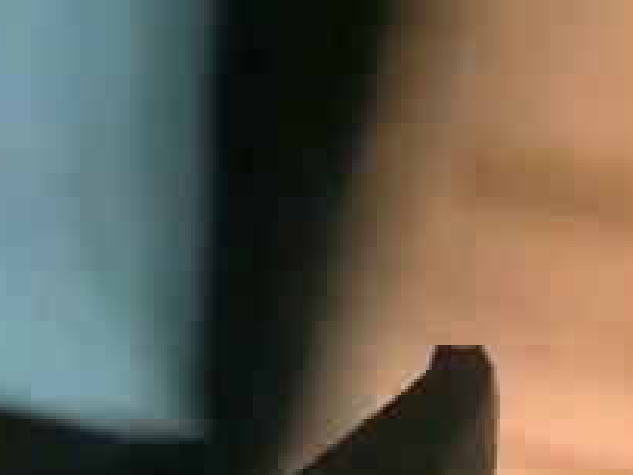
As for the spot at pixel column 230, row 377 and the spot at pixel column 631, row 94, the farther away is the spot at pixel column 230, row 377.
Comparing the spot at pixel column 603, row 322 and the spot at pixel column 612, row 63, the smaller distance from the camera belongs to the spot at pixel column 612, row 63.
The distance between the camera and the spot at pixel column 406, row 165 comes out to 147 millimeters.
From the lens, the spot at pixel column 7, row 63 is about 143 millimeters away.
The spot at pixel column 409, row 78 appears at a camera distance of 140 millimeters.
